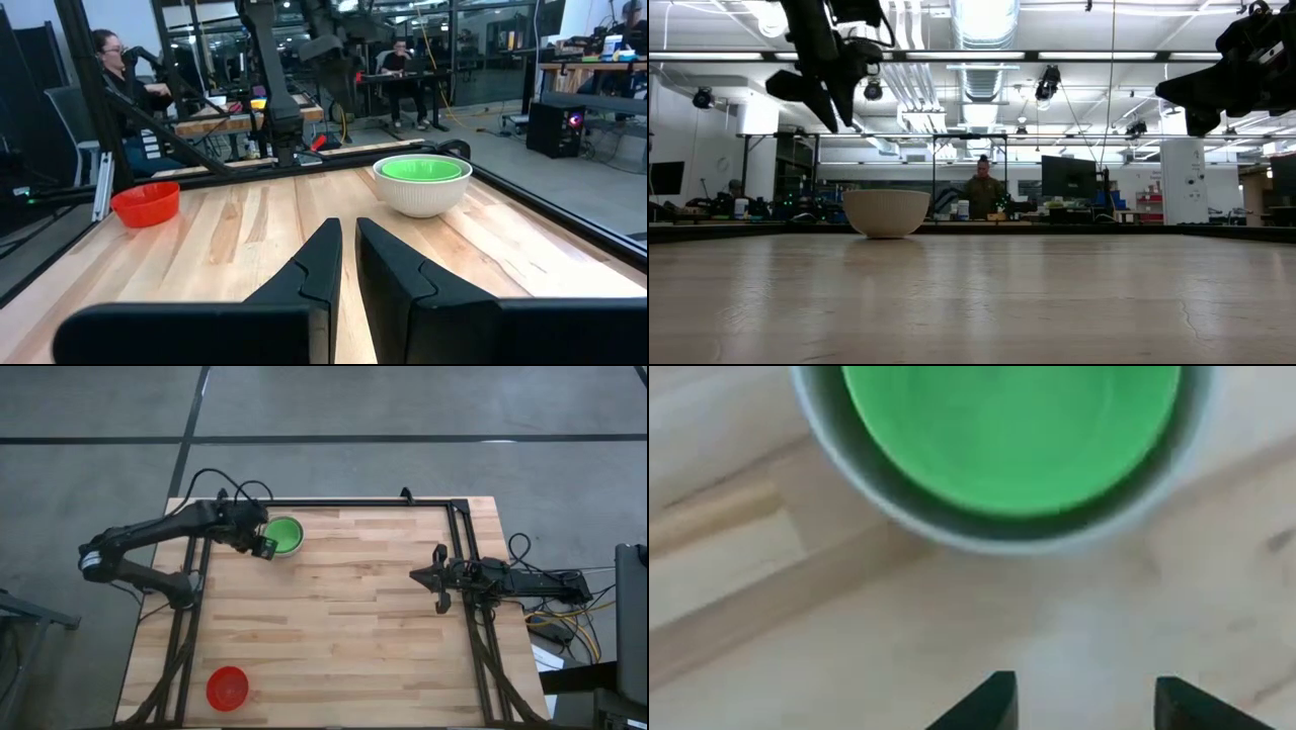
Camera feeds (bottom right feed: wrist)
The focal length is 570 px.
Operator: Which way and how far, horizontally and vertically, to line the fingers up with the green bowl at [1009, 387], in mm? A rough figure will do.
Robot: left by 22 mm and up by 58 mm
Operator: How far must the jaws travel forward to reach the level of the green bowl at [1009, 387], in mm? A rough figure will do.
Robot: 166 mm
